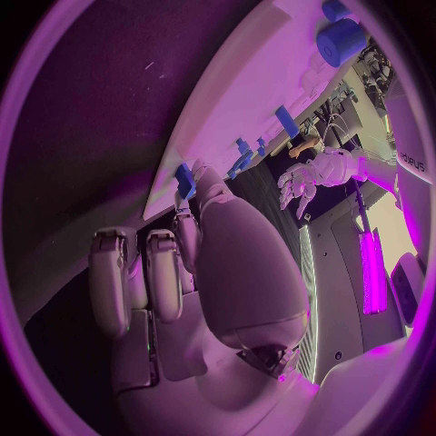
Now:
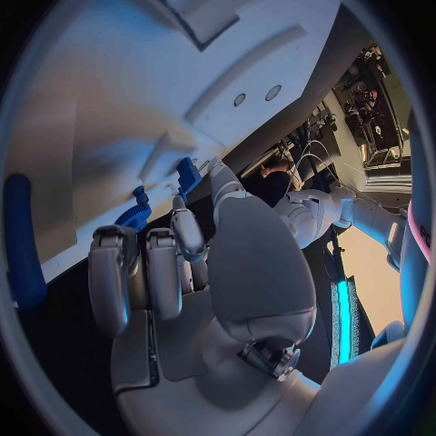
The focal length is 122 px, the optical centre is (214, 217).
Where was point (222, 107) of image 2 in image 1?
[295, 106]
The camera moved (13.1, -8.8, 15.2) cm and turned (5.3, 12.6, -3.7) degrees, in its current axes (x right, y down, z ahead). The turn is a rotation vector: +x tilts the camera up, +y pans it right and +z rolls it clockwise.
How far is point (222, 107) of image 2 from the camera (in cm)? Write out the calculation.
Same point in image 1: (295, 106)
Lens distortion: too large to triangulate
Depth ≈ 8.7 cm
